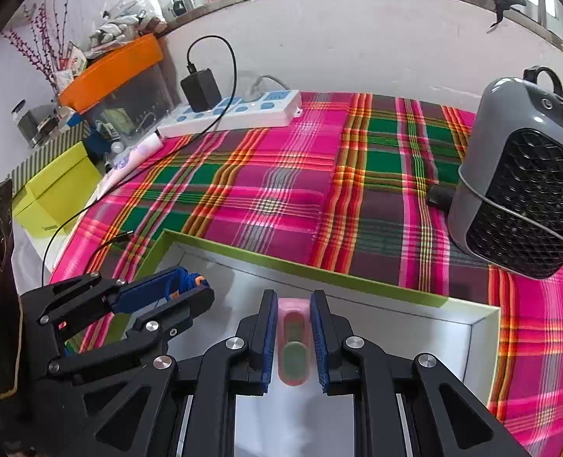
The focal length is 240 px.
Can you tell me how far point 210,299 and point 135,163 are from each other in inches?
12.08

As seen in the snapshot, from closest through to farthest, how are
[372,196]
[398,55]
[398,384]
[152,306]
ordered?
[398,384] → [152,306] → [372,196] → [398,55]

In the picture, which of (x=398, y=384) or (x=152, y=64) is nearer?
(x=398, y=384)

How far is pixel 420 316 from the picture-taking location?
124mm

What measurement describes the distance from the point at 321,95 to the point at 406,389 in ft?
1.268

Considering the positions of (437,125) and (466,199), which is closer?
(466,199)

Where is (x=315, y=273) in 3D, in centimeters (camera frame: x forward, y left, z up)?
(13.0, -1.9, -2.5)

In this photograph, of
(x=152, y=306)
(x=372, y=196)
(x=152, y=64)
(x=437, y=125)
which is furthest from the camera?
(x=152, y=64)

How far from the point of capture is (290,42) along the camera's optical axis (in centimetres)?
33.6

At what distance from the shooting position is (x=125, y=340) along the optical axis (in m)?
0.087

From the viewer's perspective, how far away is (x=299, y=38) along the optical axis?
0.323 meters

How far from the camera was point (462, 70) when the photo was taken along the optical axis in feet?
0.805

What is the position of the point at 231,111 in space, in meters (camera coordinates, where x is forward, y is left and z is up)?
(0.308, 0.072, 0.168)

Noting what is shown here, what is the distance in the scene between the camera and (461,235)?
126 mm

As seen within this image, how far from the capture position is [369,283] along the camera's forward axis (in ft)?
0.381

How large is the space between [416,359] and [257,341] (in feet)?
0.187

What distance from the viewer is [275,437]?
0.334 ft

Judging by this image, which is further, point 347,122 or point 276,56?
point 276,56

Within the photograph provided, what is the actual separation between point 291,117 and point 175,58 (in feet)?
1.241

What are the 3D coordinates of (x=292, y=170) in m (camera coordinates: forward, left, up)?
(0.234, -0.010, 0.058)

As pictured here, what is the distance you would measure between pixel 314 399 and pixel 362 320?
0.191 ft

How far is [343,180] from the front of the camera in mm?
210

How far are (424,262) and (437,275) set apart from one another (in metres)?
0.013
